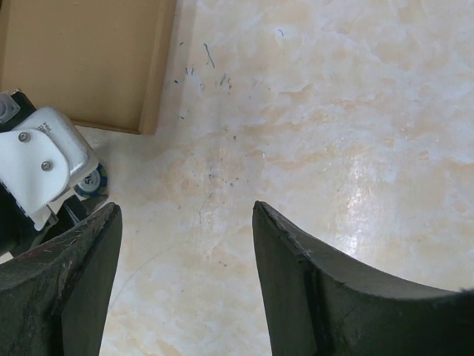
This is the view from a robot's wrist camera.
- Picture-wise, is the blue poker chip up or down from the box at column 73, row 16?
[A] down
[B] up
- [A]
- Tell me: left or right, which way does the blue poker chip have to move in this photo to be in line with the gripper?
[A] right
[B] left
- [A]
- Quick question: does the box at column 73, row 16 need to move left to line up with the motionless gripper?
[A] Yes
[B] No
- [B]
